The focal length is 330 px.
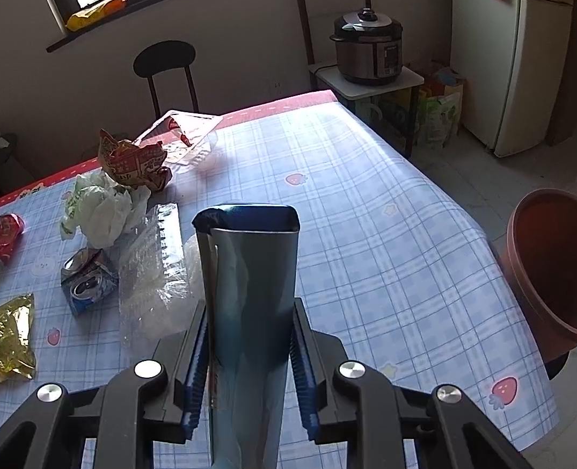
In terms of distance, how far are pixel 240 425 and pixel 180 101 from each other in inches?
56.57

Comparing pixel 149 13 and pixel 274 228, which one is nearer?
pixel 274 228

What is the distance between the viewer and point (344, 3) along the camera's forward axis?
1.21 m

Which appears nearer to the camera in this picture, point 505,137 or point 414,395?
point 414,395

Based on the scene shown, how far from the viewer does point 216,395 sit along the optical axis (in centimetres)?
10.0

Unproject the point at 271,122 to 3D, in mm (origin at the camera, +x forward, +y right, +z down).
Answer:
(565, -28, -198)

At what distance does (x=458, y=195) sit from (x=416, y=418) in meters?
1.48

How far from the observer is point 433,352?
0.28 m

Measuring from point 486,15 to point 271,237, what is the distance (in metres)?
1.61

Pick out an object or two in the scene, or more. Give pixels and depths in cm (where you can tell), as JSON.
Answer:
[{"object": "brown bin", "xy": [566, 268]}, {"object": "flattened blue carton", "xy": [249, 295], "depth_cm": 9.5}]

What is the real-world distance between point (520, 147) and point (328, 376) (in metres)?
1.86

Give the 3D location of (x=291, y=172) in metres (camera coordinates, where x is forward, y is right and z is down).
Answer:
(0.473, 0.005, -0.089)

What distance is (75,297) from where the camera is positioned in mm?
341

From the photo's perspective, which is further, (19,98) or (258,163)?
(19,98)

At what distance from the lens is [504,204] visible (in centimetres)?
126.0

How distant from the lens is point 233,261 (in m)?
0.09

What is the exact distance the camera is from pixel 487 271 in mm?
287

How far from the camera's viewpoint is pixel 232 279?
95 millimetres
